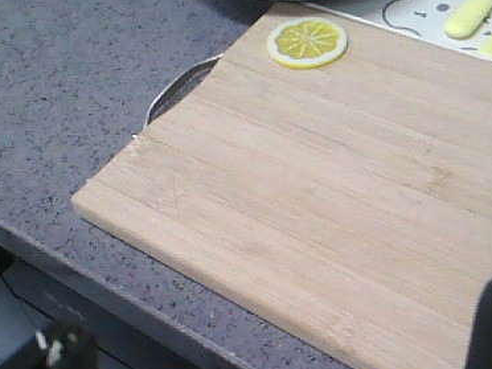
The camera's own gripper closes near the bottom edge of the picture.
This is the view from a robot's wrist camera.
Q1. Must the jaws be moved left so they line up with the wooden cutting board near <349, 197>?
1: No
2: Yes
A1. 1: No

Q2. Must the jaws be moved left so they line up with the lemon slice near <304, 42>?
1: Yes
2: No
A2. 2: No

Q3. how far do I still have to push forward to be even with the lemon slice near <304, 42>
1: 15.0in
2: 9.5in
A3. 1: 15.0in

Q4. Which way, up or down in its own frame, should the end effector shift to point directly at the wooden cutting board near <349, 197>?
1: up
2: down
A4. 2: down

